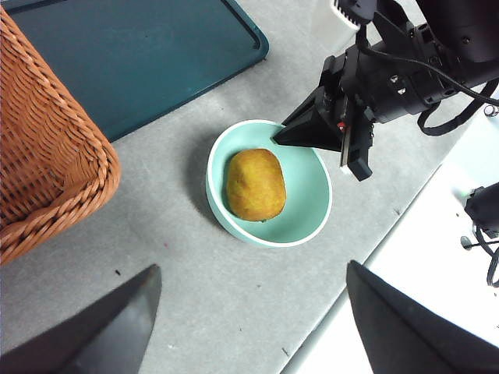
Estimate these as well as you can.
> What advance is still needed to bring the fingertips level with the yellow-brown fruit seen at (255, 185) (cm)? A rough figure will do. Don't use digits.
nineteen centimetres
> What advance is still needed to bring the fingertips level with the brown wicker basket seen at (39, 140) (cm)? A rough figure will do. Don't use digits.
seventeen centimetres
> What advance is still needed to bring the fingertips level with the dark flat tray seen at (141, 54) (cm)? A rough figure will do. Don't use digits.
twenty-eight centimetres
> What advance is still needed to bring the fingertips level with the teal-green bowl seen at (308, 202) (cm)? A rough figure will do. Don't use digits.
twenty-one centimetres
